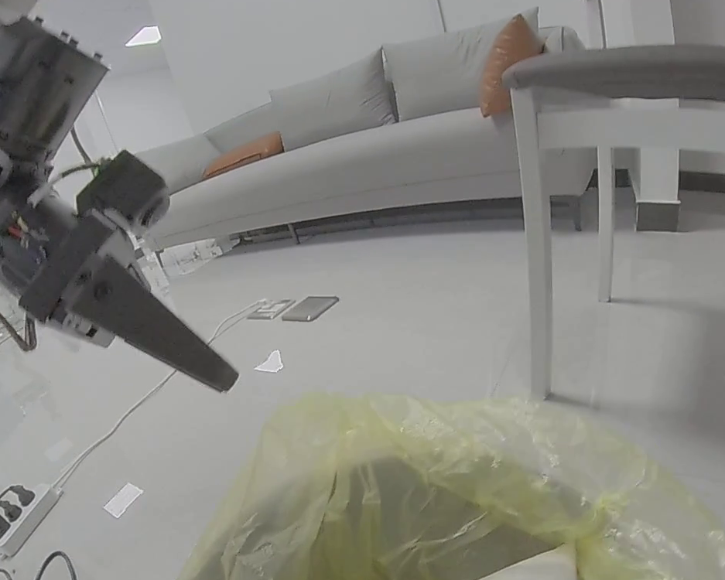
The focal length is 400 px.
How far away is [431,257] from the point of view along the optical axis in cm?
128.5

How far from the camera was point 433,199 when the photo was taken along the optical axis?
57.62 inches

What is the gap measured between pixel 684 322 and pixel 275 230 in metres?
1.93

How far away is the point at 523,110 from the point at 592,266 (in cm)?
69.0

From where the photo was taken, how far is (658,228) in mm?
1116

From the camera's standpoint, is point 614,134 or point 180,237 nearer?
point 614,134

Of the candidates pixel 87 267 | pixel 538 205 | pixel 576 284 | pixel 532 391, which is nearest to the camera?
pixel 87 267

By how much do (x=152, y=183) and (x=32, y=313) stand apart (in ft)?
0.30

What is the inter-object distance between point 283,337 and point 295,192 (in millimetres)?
917

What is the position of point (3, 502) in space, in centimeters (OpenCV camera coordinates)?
(-70.6, 34.9, 53.2)

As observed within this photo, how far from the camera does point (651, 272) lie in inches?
34.25

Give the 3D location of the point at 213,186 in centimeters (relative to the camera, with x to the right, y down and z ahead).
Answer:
(-75.6, -55.4, 204.9)

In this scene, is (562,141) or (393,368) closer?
(562,141)

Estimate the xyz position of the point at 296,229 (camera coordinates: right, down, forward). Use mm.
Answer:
(-330, -312, 2072)

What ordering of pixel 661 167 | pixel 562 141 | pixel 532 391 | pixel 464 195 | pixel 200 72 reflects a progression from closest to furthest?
pixel 562 141 → pixel 532 391 → pixel 661 167 → pixel 464 195 → pixel 200 72

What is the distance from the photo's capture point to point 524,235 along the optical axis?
1.32 meters

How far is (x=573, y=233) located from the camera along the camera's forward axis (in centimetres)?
123.1

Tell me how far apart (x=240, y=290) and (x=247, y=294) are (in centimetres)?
9.2

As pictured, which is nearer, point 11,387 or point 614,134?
point 614,134

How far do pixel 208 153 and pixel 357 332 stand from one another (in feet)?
7.18

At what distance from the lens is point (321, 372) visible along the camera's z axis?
786 mm

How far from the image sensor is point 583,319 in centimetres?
73.7

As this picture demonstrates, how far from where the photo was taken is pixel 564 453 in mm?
159
